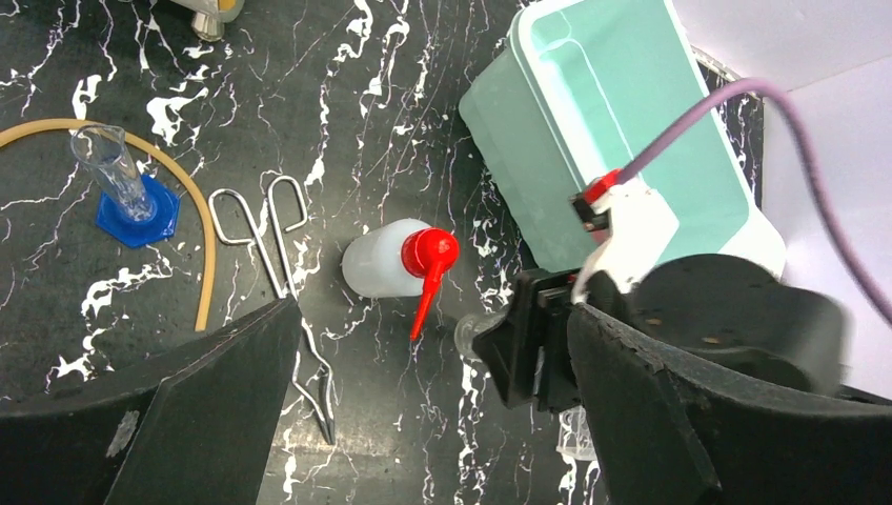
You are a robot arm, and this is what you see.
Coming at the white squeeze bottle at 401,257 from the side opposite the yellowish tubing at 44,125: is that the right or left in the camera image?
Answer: right
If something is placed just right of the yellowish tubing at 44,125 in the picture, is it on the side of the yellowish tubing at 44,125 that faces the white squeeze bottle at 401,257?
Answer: yes
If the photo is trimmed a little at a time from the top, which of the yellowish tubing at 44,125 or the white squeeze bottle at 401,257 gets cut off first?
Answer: the yellowish tubing
